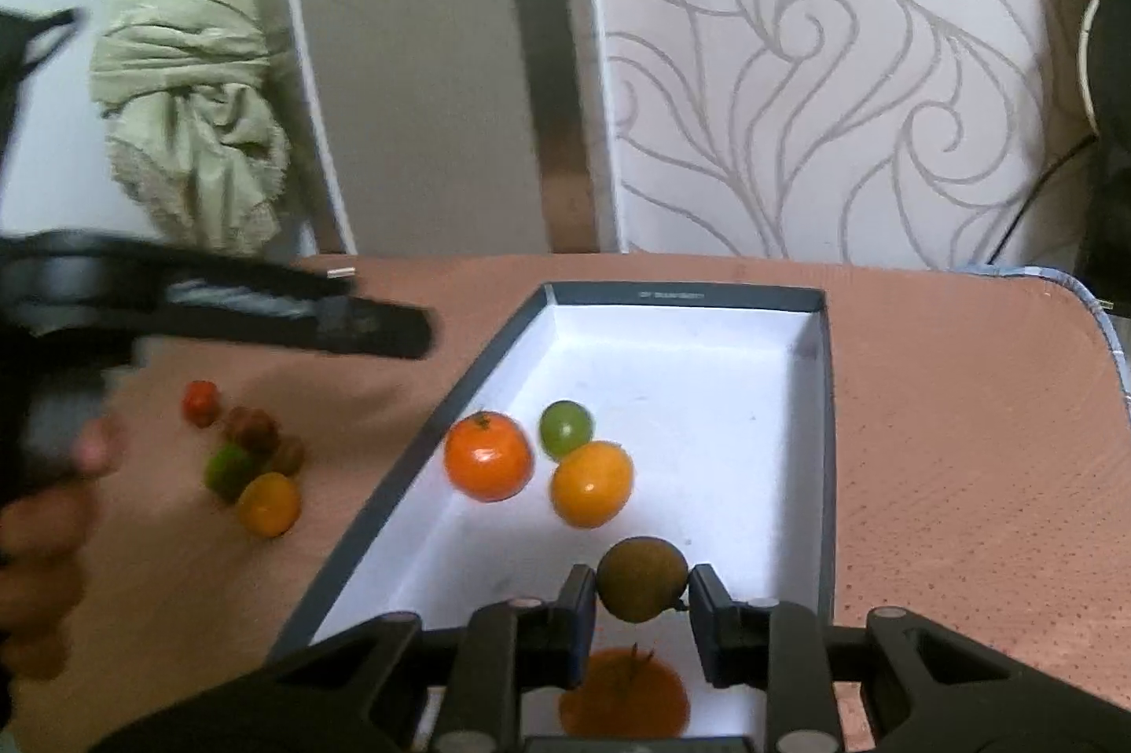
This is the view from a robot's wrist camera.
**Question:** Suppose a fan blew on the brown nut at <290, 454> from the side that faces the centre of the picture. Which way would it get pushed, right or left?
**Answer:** left

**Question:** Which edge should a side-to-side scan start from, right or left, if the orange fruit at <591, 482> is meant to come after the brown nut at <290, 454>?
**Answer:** left

